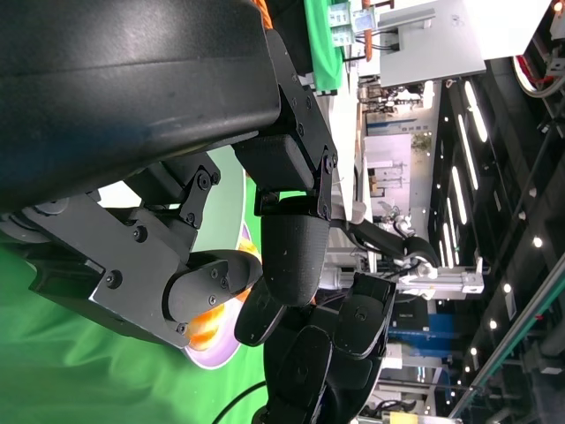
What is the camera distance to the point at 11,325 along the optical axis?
213 mm

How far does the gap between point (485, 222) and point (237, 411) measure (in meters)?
7.140

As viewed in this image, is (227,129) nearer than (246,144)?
Yes

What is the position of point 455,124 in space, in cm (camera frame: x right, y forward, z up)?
(294.6, 603.6, 155.2)

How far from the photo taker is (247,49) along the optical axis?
7.7 centimetres

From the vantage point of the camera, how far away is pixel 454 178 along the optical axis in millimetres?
6394

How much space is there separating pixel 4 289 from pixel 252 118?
0.733 ft

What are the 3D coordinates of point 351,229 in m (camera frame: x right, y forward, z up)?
(0.373, 2.025, -0.095)

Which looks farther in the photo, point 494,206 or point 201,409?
point 494,206

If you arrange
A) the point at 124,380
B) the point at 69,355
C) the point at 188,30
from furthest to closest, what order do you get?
the point at 124,380, the point at 69,355, the point at 188,30

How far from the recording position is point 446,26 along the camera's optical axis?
1.339m

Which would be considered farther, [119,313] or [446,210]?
[446,210]

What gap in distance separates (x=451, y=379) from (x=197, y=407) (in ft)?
24.268

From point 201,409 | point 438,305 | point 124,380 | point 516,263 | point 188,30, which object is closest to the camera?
point 188,30

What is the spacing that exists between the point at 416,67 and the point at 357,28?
1.579 feet

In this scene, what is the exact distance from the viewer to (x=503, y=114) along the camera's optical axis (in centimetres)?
561.1

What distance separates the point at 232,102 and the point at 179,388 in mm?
380

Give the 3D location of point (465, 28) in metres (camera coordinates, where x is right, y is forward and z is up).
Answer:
(0.679, 1.299, 0.704)

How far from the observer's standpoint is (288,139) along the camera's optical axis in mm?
109

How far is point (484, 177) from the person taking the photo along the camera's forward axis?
6241mm

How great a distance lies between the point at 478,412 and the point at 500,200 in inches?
155.54

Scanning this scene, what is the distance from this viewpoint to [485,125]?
19.447ft

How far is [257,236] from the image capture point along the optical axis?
577 millimetres
